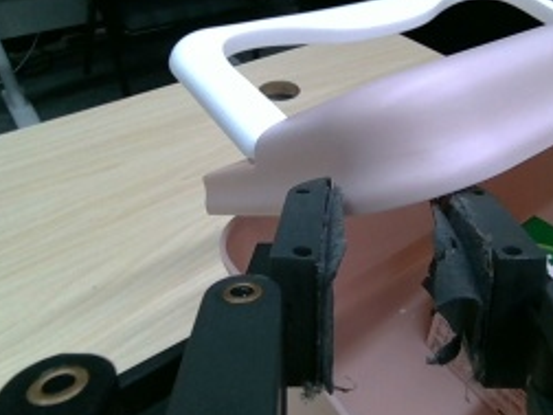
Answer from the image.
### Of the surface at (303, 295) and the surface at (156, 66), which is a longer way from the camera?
the surface at (156, 66)

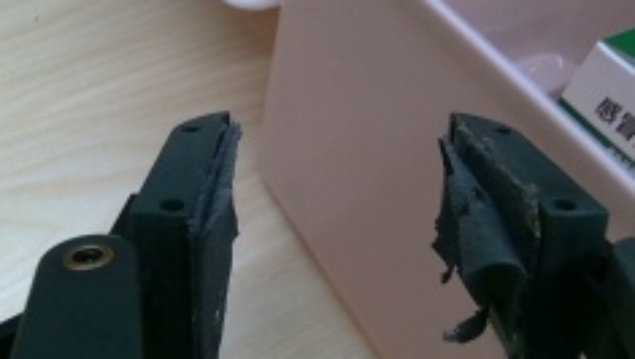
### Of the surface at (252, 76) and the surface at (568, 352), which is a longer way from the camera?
the surface at (252, 76)

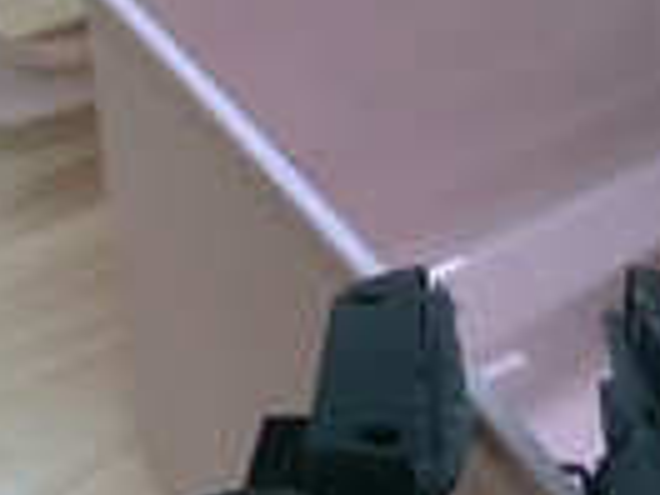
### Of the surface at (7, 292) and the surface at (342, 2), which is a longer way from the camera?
the surface at (7, 292)

